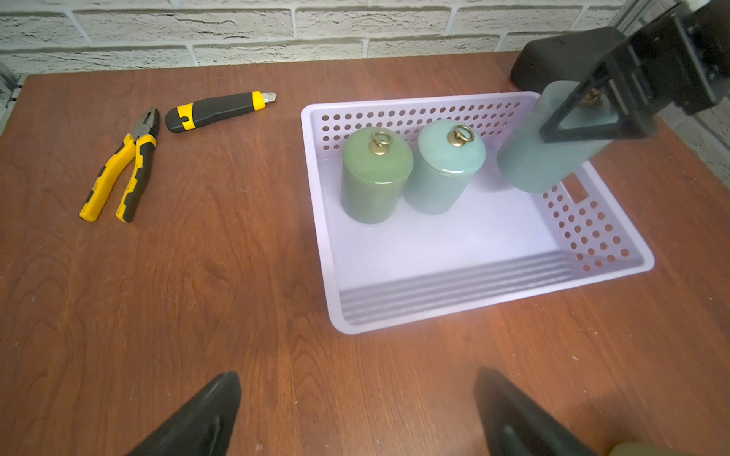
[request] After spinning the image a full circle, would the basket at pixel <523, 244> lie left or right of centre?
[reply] right
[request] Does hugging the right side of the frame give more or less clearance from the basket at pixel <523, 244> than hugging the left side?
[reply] less
